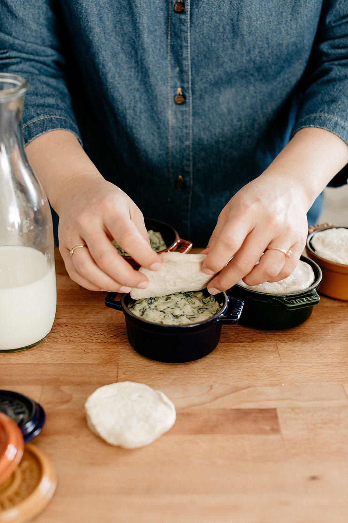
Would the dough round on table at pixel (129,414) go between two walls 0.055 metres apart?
no
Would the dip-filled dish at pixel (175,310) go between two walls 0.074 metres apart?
no
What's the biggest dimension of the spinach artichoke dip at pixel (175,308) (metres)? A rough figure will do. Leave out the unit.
0.09
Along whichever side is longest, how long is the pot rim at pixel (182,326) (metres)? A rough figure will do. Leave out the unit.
0.10
